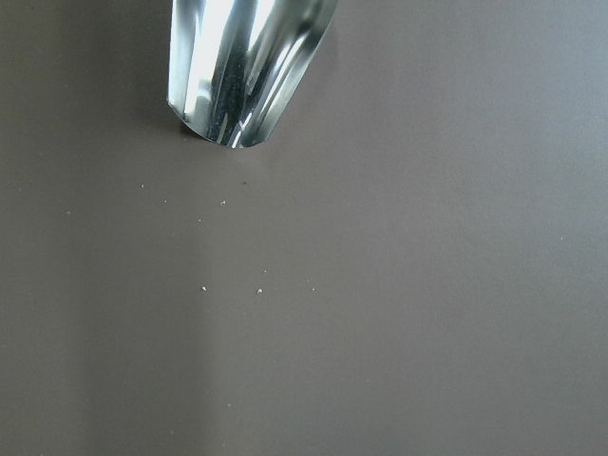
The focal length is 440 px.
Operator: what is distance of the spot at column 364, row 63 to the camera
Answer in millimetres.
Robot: That's 303 millimetres.
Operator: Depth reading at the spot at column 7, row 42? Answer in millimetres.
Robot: 294 millimetres or so.
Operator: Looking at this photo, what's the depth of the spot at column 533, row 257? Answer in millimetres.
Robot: The camera is 319 millimetres from the spot at column 533, row 257.
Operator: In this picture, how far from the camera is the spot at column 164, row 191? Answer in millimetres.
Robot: About 306 millimetres from the camera.
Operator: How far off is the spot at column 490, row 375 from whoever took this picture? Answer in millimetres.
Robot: 326 millimetres or so.
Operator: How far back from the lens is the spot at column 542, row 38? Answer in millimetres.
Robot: Estimated at 306 millimetres.
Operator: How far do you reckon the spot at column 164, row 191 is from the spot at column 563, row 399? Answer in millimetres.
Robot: approx 332 millimetres
